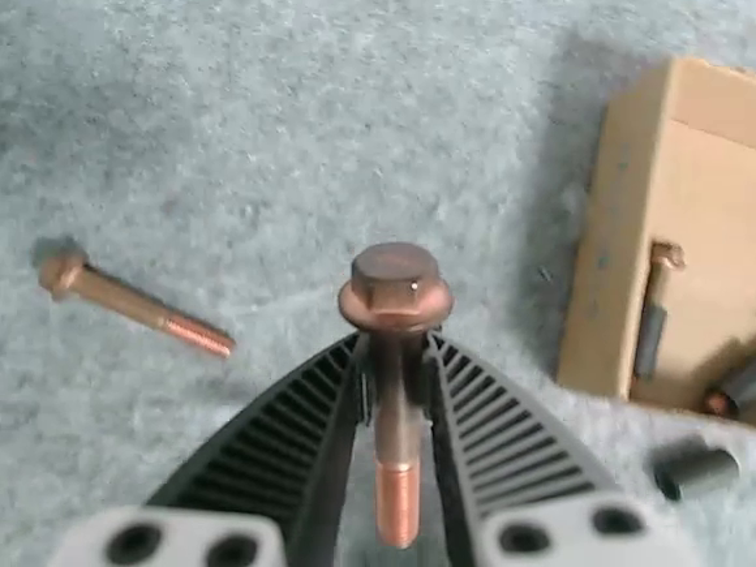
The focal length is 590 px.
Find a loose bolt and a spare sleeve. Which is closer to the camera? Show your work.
Loose bolt: pixel (130, 310), depth ~ 22.7 cm
Spare sleeve: pixel (695, 471), depth ~ 27.4 cm
Compare the depths: 22.7 < 27.4
Closer: loose bolt
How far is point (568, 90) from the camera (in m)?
0.292
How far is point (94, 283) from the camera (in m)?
0.224
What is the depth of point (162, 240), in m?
0.240
